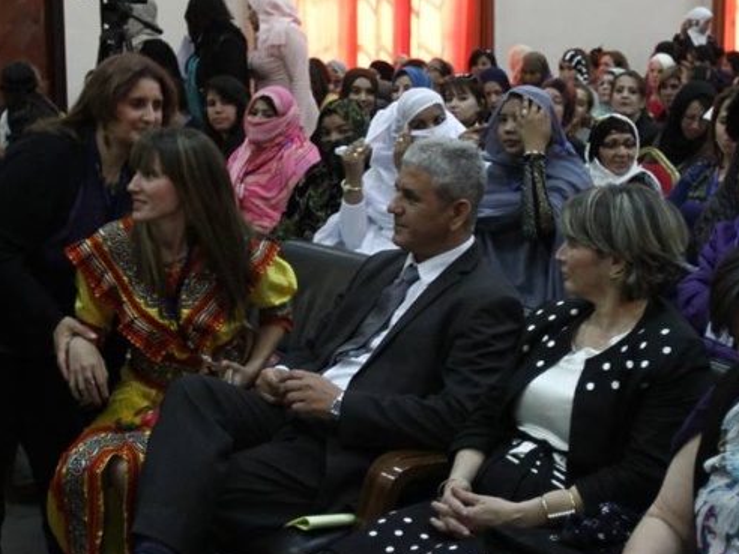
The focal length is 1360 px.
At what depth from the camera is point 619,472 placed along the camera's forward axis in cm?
235

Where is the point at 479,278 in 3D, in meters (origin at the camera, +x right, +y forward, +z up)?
(0.23, 2.87, 0.00)

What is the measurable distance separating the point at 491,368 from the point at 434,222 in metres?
0.35

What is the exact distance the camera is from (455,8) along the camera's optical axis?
1092cm

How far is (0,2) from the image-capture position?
365 inches

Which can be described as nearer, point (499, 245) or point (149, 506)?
point (149, 506)

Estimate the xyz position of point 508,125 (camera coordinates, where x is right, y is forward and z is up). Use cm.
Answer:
(43, 425, 47)

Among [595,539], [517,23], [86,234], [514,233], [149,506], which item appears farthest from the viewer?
[517,23]

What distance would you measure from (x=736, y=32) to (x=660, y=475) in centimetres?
1062

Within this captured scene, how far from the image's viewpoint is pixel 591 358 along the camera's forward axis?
2.45m

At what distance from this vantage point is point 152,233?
3.01 metres

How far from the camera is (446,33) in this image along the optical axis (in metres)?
10.9

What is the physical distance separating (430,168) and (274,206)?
96.9 inches

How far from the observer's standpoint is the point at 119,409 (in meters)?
3.08

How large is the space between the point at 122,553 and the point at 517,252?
5.43ft

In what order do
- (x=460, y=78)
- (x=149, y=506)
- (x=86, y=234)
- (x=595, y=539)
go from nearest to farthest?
(x=595, y=539) → (x=149, y=506) → (x=86, y=234) → (x=460, y=78)

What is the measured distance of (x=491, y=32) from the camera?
10991mm

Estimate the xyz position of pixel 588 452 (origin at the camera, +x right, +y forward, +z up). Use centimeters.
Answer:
(39, 240, -31)

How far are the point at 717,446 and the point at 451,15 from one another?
9.25 metres

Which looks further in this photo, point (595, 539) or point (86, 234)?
point (86, 234)

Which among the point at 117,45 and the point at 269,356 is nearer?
the point at 269,356

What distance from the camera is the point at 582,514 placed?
2315 mm

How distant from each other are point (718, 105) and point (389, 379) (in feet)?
8.01
